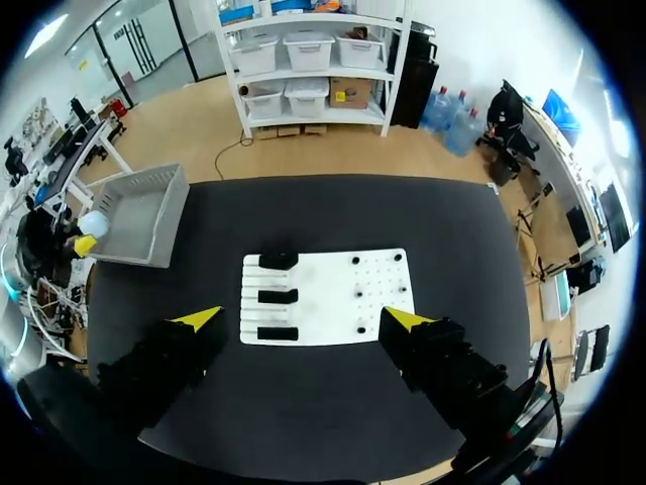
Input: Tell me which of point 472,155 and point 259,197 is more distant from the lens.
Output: Point 472,155.
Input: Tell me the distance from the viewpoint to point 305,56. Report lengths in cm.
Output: 96 cm.
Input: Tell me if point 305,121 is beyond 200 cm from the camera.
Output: No.
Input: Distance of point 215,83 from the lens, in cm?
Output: 229 cm.
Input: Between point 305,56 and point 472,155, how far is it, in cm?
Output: 173 cm.
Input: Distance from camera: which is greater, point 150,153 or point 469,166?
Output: Point 150,153.
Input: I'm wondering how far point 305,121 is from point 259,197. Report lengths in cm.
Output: 133 cm.
